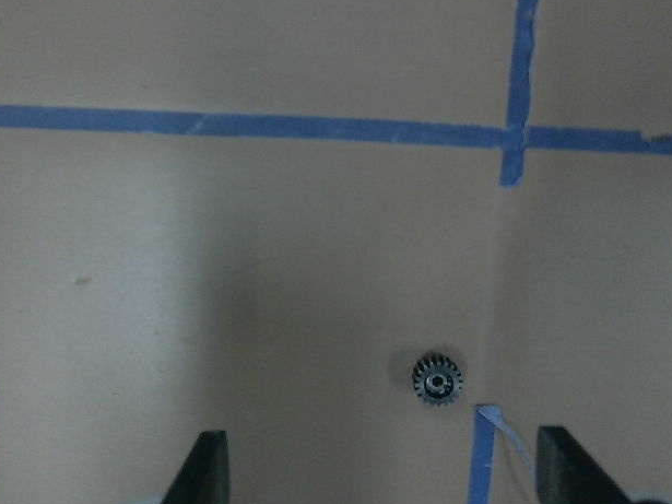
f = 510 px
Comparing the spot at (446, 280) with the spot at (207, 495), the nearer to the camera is the spot at (207, 495).
